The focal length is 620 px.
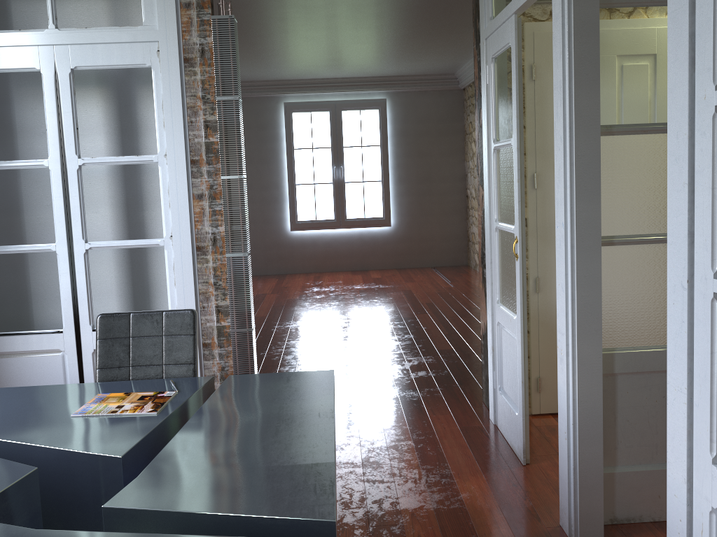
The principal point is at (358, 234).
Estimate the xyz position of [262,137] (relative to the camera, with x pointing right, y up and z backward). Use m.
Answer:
(-1.50, 1.50, -9.64)

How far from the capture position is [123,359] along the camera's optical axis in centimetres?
265

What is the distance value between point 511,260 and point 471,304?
385 cm

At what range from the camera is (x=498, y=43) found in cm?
315

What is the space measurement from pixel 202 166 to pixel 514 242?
161 cm

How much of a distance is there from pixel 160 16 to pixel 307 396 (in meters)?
2.03

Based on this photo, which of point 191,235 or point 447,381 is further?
point 447,381

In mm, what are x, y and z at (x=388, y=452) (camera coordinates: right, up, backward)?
(161, -1159, -3278)

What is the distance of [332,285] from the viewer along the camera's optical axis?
28.1 ft

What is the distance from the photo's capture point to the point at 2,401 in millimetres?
2364

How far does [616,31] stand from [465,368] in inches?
114

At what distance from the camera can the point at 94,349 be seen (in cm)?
325

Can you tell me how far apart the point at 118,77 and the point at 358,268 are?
264 inches

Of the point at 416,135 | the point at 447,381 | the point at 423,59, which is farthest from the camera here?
the point at 416,135

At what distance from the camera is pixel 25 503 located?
1.73m

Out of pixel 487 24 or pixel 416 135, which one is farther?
pixel 416 135

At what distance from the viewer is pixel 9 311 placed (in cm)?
355

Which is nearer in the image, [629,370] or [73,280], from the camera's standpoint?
[629,370]

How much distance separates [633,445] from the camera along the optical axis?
2.52m

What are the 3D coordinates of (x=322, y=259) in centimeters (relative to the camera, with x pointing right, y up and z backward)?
(-57, -41, -984)

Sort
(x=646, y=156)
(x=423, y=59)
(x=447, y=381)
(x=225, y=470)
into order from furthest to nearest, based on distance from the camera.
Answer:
(x=423, y=59) → (x=447, y=381) → (x=646, y=156) → (x=225, y=470)

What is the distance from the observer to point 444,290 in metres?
7.83

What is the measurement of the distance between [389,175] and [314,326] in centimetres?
412
